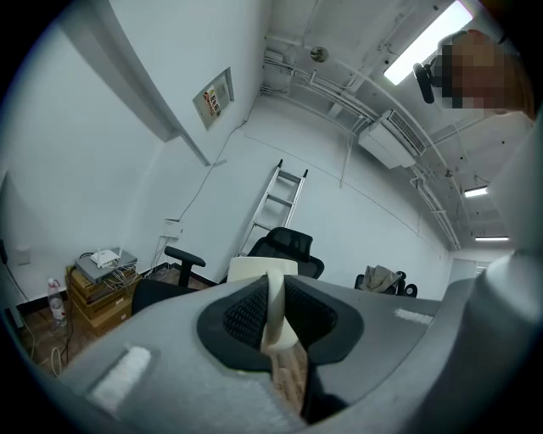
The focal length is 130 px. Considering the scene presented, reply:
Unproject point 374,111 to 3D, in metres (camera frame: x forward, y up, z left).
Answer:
(1.284, 1.482, -1.469)

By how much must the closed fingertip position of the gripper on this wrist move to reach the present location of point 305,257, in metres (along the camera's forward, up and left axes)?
(0.596, -0.207, -0.170)

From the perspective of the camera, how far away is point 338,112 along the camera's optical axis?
166.1cm

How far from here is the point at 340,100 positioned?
139.1 cm

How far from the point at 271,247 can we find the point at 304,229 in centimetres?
86.2

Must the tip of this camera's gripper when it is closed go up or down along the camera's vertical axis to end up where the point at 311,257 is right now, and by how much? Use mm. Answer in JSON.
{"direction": "down", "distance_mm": 215}

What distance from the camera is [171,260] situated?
4.254 feet

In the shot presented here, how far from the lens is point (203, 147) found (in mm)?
1126

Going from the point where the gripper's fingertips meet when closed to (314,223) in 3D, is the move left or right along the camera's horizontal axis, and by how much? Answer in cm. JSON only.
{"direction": "right", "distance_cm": 52.7}

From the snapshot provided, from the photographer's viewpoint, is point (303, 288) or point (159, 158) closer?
point (303, 288)

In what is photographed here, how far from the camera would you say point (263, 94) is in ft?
5.50

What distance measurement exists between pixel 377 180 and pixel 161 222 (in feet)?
10.59

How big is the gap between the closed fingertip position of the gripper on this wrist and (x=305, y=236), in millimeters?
707

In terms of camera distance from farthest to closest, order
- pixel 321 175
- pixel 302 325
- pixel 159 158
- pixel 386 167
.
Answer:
pixel 386 167
pixel 321 175
pixel 159 158
pixel 302 325

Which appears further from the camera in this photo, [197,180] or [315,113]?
[315,113]

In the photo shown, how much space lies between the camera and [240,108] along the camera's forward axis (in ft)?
4.62

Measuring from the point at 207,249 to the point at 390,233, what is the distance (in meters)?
3.02

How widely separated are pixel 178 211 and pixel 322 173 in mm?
1939

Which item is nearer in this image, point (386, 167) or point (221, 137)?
point (221, 137)

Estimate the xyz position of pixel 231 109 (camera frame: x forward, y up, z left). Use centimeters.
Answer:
(122.9, 121.0, 50.6)

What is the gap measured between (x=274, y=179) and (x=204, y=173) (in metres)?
0.87

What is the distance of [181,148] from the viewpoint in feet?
3.07

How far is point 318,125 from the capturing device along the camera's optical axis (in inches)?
71.95

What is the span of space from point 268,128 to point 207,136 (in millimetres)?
957

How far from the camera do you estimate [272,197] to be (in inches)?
55.77

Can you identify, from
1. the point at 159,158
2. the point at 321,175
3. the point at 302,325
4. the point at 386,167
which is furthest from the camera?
the point at 386,167

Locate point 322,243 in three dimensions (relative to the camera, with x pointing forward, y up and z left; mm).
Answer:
(1649, -427, -659)
